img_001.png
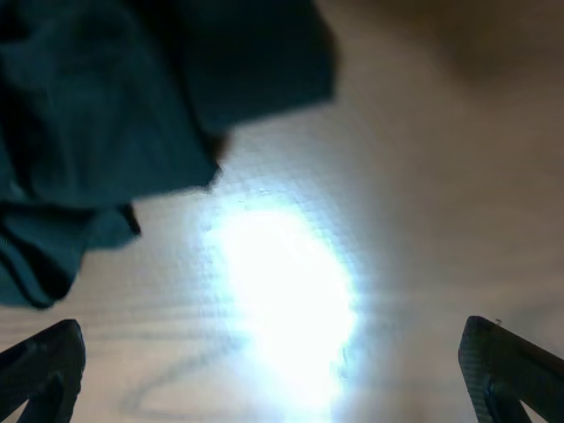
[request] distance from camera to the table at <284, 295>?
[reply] 0.204 metres
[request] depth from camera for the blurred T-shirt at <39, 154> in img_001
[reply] 0.154 metres
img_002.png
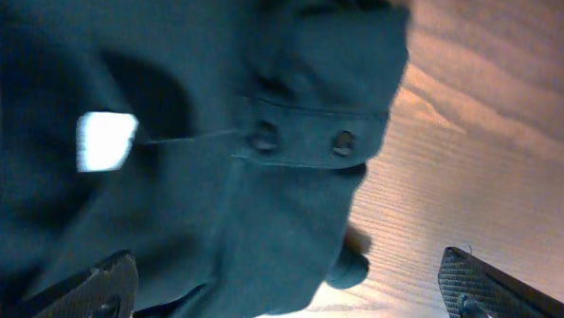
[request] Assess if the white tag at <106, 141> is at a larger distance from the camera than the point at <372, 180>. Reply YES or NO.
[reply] NO
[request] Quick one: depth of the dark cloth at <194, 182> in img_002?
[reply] 0.209 metres
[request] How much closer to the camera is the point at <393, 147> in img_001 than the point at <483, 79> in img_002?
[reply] 0.035 metres
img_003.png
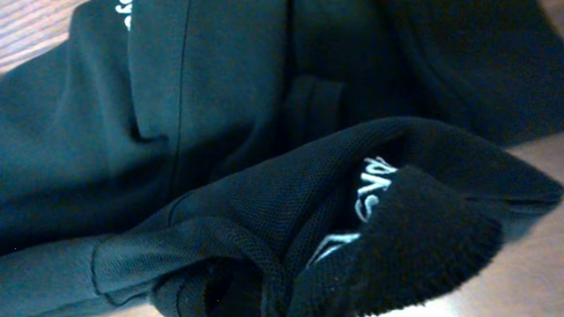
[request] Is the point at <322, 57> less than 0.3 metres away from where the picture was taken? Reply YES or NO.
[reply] YES
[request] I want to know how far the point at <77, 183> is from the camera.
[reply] 0.173 metres
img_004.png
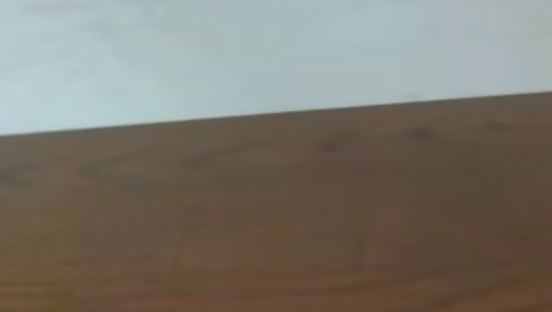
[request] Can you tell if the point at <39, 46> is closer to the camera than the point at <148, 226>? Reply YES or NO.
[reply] NO
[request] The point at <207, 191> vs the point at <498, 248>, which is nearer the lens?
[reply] the point at <498, 248>
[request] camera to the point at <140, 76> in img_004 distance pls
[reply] 0.620 metres
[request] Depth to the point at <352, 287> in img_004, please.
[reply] 0.357 metres
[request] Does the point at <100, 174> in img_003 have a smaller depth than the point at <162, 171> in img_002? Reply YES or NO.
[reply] YES
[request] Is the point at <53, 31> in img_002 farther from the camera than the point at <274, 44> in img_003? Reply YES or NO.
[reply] YES
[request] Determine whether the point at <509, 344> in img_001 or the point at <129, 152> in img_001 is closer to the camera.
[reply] the point at <509, 344> in img_001
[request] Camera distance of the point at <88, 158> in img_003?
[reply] 0.170 metres
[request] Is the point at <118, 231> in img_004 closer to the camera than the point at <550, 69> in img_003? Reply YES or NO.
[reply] NO
